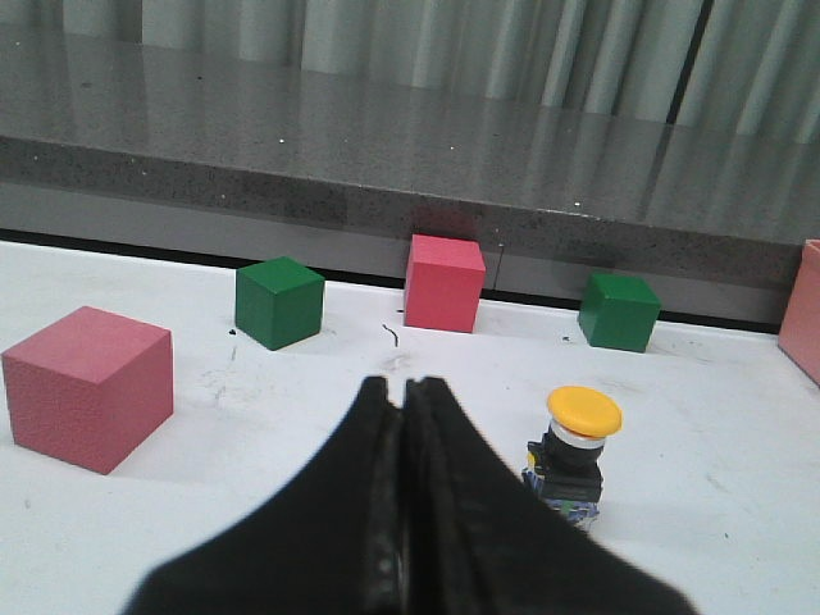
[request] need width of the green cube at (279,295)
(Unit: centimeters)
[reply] Looks like 6 centimeters.
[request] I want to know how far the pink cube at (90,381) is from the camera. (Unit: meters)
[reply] Approximately 0.31 meters.
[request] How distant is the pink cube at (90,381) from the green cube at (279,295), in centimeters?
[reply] They're about 15 centimeters apart.
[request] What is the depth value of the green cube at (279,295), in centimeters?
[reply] Maybe 44 centimeters.
